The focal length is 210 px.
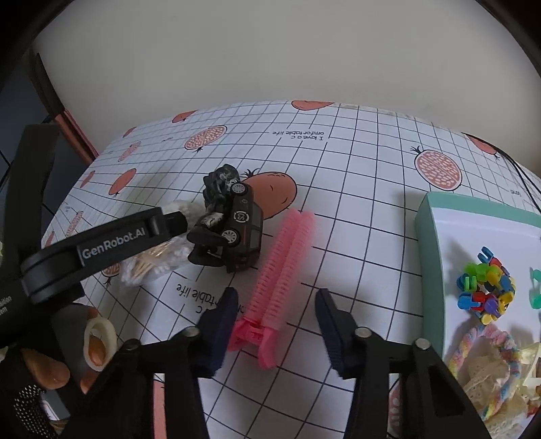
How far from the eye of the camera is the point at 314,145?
0.22 m

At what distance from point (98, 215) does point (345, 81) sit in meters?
0.47

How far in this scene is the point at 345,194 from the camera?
171mm

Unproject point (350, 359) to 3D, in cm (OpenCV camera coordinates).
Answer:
(2.8, 4.5, 6.4)

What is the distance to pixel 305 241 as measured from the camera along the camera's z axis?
138 millimetres

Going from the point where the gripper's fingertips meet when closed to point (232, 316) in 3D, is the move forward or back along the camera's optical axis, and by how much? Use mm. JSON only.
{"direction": "back", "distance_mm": 33}

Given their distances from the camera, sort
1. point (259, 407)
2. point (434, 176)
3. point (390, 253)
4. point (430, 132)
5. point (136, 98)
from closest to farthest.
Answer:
point (259, 407) → point (390, 253) → point (434, 176) → point (430, 132) → point (136, 98)

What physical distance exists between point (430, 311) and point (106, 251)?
0.18 m

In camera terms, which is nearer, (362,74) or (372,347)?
(372,347)

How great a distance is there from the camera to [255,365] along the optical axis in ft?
0.38

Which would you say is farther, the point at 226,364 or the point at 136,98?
the point at 136,98

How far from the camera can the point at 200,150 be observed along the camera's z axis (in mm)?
267

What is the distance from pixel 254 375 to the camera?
113mm

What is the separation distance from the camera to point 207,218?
131 millimetres

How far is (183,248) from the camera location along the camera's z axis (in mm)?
158

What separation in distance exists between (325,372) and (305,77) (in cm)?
40.0

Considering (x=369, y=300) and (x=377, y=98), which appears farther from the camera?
(x=377, y=98)

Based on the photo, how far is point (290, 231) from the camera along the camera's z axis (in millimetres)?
139

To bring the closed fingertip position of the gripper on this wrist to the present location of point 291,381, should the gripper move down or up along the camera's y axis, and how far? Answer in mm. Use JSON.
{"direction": "down", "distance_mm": 53}

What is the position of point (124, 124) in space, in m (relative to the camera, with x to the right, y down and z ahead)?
(-0.572, -0.433, 0.552)

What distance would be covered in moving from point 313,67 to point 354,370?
1.287 feet

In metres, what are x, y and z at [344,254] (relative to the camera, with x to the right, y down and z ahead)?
(0.050, 0.012, 0.144)

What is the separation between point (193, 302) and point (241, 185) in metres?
0.10

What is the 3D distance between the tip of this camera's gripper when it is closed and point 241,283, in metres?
0.03

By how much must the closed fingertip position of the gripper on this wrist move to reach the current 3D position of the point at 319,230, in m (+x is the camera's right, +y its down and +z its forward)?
(0.034, -0.042, 0.029)

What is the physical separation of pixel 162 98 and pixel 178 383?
626 mm

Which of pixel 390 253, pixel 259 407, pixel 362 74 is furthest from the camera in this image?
pixel 362 74
